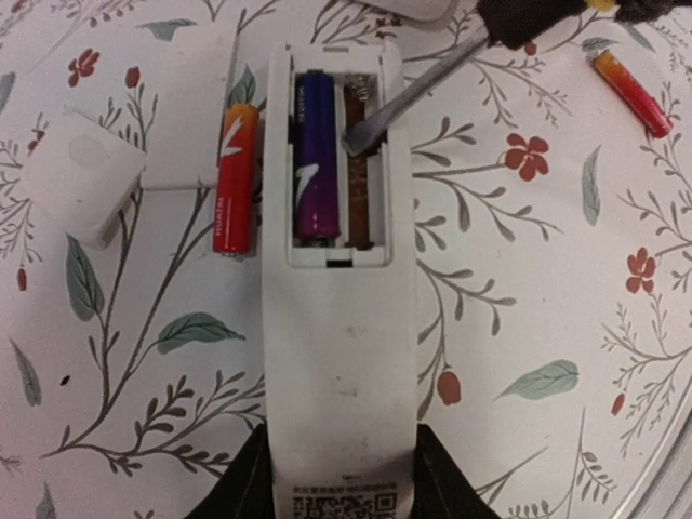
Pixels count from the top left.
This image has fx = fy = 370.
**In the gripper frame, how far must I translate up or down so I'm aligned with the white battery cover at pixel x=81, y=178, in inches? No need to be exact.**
3 inches up

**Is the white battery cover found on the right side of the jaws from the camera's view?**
no

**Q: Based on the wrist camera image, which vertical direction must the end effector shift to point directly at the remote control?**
up

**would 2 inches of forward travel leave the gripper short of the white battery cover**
no

